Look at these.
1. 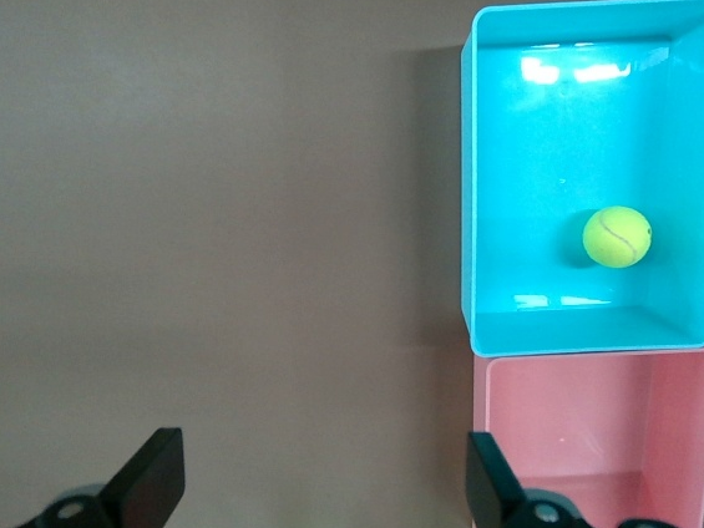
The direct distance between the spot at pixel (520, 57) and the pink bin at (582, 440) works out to 46.4 centimetres.
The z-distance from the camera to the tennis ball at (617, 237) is 48.7 centimetres.
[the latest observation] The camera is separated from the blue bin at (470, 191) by 45.9 centimetres.
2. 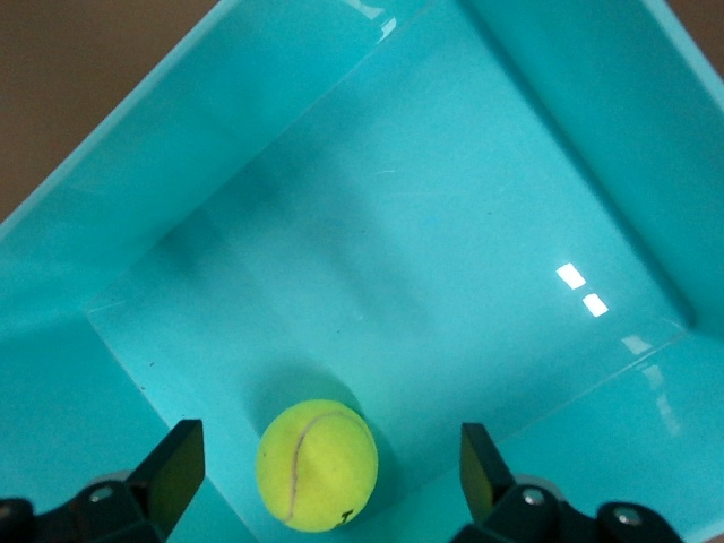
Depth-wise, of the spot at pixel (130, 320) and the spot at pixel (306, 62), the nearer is the spot at pixel (306, 62).
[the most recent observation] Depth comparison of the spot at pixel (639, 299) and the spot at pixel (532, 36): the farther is the spot at pixel (639, 299).
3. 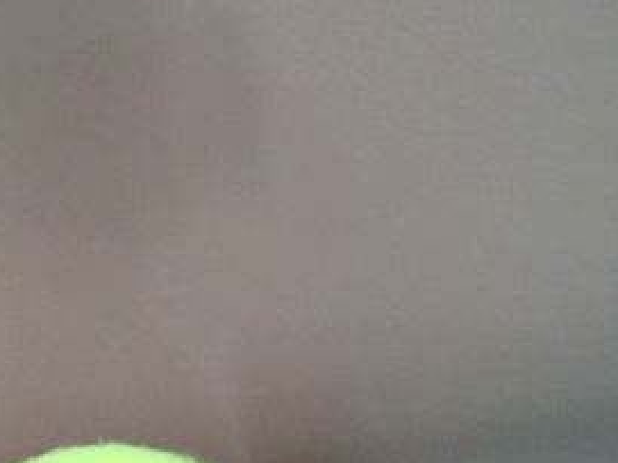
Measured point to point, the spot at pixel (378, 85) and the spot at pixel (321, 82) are 1.7 centimetres apart.
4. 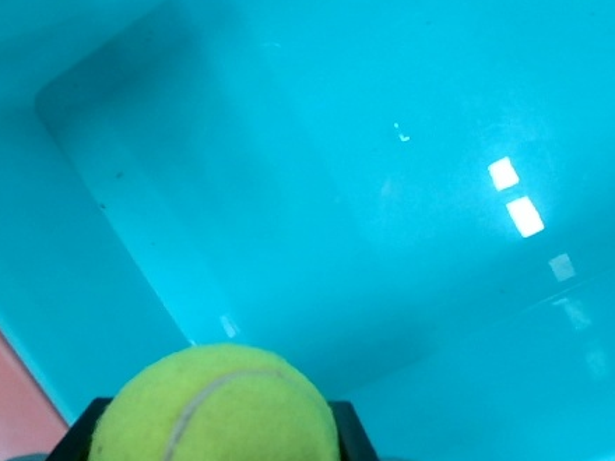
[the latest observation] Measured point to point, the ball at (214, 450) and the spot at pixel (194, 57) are 19.3 centimetres apart.
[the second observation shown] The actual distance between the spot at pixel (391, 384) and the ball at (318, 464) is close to 6.3 centimetres.
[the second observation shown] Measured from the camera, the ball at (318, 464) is 21.6 centimetres away.
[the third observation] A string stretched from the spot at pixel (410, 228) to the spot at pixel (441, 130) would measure 3.1 centimetres.
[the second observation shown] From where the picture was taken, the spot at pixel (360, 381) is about 25.9 centimetres away.
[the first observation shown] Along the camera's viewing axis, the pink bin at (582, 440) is 59.8 centimetres out.
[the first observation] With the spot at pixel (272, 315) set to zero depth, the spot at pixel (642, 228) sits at -8.6 centimetres.
